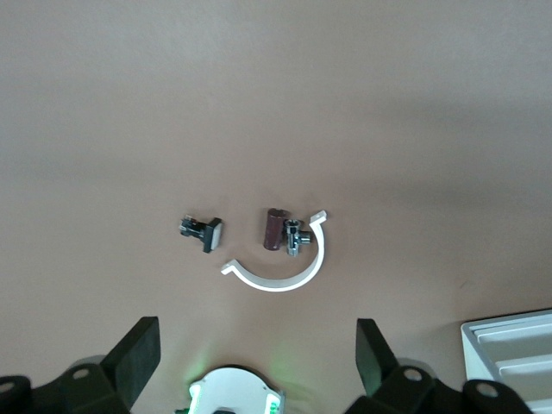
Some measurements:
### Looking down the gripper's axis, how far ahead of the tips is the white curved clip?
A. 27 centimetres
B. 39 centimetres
B. 39 centimetres

